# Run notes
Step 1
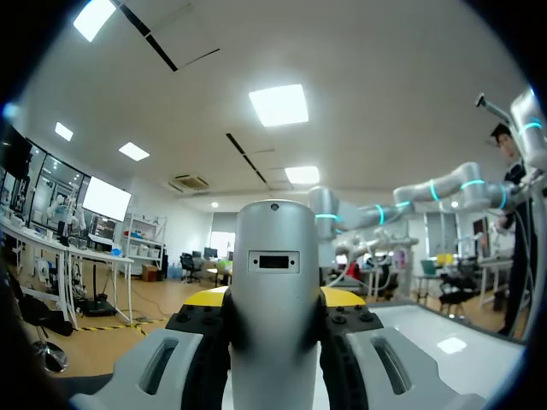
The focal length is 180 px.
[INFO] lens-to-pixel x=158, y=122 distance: 2.05 m
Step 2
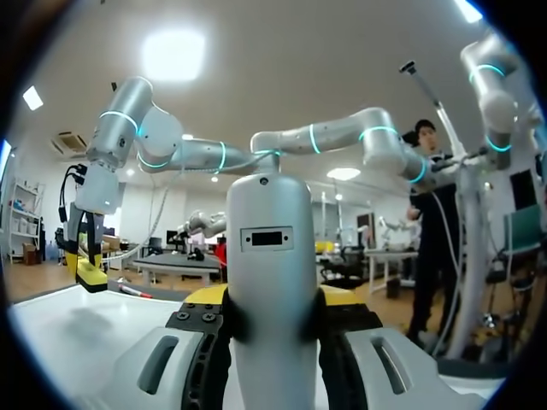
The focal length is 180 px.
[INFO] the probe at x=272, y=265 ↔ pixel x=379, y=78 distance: 2.40 m
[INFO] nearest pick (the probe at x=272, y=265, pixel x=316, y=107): the probe at x=272, y=265
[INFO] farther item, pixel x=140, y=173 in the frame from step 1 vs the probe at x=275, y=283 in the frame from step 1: pixel x=140, y=173 in the frame from step 1
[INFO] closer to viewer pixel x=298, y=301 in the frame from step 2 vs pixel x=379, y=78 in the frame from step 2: pixel x=298, y=301 in the frame from step 2
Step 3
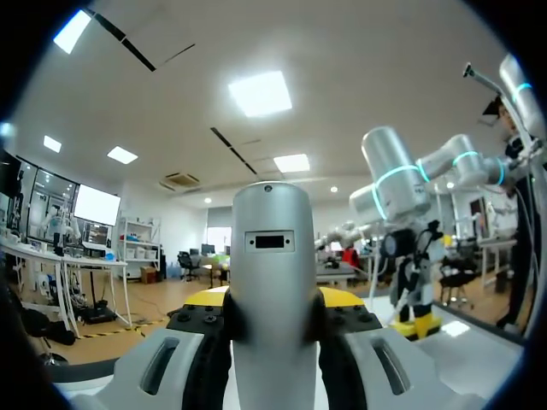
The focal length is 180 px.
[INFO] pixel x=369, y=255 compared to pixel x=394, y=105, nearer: pixel x=394, y=105
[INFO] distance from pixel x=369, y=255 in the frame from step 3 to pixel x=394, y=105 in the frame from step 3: 3.46 m
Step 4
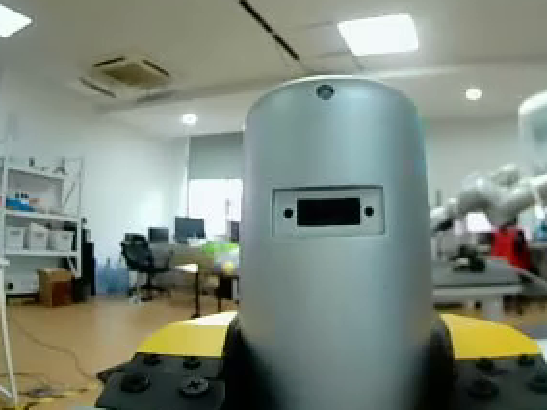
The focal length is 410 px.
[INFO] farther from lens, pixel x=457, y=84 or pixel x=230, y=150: pixel x=230, y=150
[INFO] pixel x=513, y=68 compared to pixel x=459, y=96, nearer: pixel x=513, y=68
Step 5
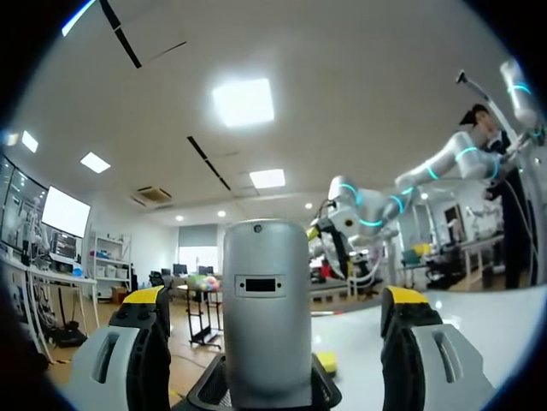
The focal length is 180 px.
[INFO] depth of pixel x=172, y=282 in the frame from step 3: 3.86 m
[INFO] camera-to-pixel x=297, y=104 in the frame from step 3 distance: 1.99 m
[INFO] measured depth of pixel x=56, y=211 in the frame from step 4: 4.55 m
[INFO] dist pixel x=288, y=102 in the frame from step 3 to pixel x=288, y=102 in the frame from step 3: 0.01 m
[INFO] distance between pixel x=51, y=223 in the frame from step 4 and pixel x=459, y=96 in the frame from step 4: 5.11 m
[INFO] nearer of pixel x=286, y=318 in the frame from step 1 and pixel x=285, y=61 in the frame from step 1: pixel x=286, y=318 in the frame from step 1
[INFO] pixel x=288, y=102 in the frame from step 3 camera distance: 1.83 m
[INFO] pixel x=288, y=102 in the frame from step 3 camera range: 1.84 m
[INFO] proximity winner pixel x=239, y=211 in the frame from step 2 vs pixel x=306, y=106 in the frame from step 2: pixel x=239, y=211 in the frame from step 2
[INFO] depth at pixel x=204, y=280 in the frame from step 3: 4.59 m
